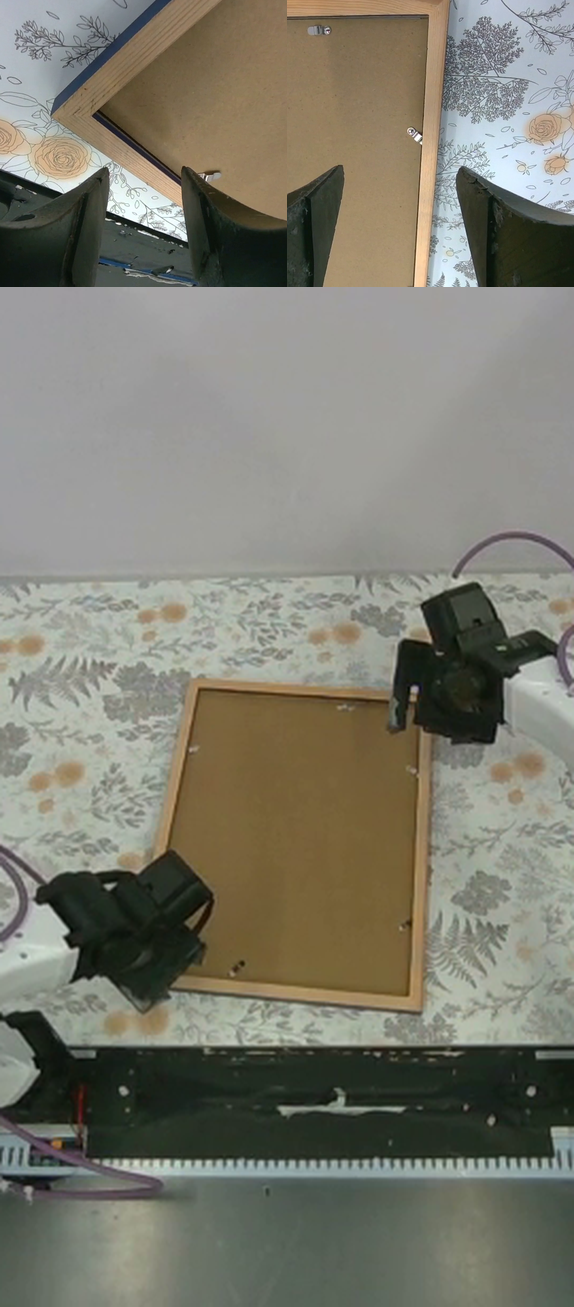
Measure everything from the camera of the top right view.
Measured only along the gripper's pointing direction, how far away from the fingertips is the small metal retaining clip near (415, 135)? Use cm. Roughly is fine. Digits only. 8
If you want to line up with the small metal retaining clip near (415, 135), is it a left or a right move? right
